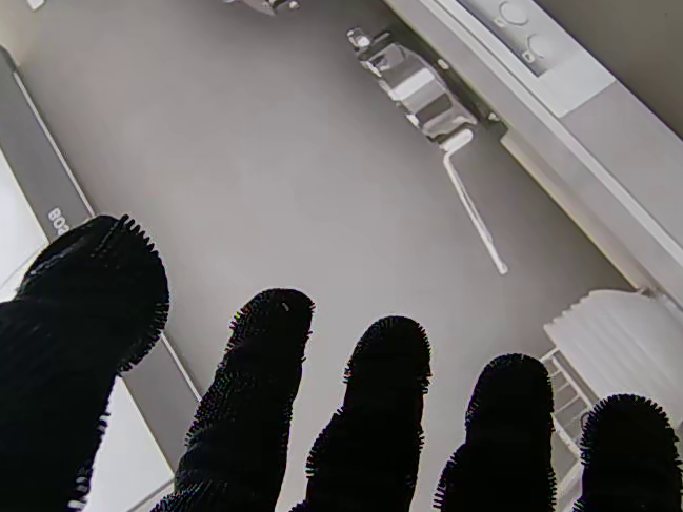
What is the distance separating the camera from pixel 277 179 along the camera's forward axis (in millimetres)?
509

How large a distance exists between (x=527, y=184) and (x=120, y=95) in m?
0.40

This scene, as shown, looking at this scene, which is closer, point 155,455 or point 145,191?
point 155,455

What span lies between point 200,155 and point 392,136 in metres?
0.18

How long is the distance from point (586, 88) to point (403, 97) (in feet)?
0.49

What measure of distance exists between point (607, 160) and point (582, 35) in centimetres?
10.7

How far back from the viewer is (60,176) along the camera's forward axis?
553 millimetres

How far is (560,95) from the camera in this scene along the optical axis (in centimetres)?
48.5

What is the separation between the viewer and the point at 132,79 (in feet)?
1.87

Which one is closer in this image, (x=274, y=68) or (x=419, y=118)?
(x=419, y=118)

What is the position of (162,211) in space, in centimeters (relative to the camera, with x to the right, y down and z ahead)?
(-16.5, -4.1, 52.2)

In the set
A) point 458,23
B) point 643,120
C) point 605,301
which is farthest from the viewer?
point 458,23

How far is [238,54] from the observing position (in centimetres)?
55.6

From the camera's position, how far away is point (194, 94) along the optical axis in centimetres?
55.2

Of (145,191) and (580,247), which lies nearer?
(580,247)

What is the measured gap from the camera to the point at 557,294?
44.2cm

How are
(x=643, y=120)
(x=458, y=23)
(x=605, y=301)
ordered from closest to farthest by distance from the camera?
1. (x=605, y=301)
2. (x=643, y=120)
3. (x=458, y=23)

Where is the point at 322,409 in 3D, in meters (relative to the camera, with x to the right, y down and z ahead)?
(-0.015, 0.119, 0.449)

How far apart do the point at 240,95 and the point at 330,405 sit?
29.8 cm

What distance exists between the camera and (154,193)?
52.9cm

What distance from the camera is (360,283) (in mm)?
470

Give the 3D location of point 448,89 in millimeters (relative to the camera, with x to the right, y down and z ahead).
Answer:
(92, -144, 504)

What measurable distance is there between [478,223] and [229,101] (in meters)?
0.26
